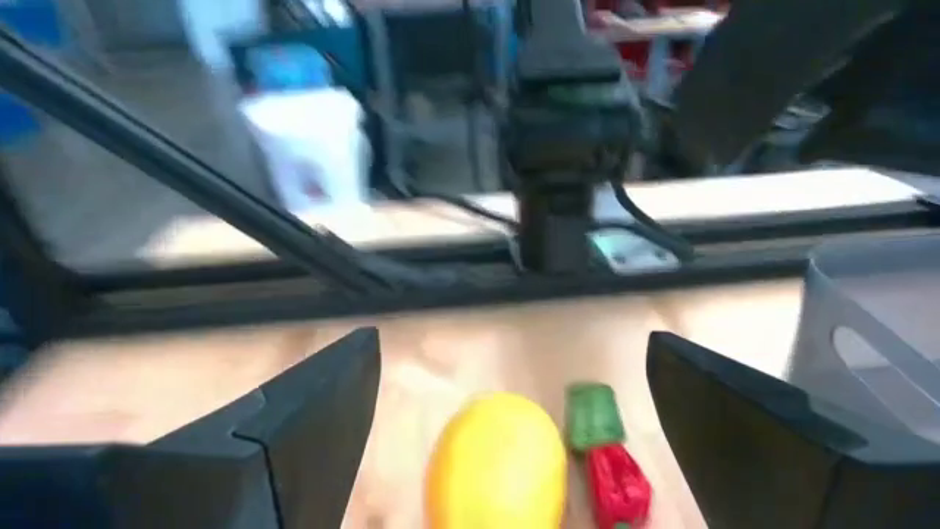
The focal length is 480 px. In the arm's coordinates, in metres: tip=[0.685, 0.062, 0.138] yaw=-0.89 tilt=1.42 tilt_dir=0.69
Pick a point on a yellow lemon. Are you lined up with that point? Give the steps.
Yellow lemon: at (494, 484)
Spot straight below the gripper: below the image
Gap right in the image ≈ -0.010 m
Gap up in the image ≈ 0.021 m
Image right, in the arm's axes = (cos(yaw), sin(yaw)) = (cos(-0.89), sin(-0.89)) = (0.629, -0.777)
Image up, in the arm's axes = (-sin(yaw), cos(yaw)) = (0.777, 0.629)
Move = gap right · image right + gap up · image up = -0.010 · (0.629, -0.777) + 0.021 · (0.777, 0.629) = (0.010, 0.021) m
Target = tip + move = (0.685, 0.062) + (0.010, 0.021) = (0.695, 0.083) m
Distance to move = √(0.010² + 0.021²) = 0.023 m
Lined up (within 0.02 m)? 0.023 ≥ 0.02, so no
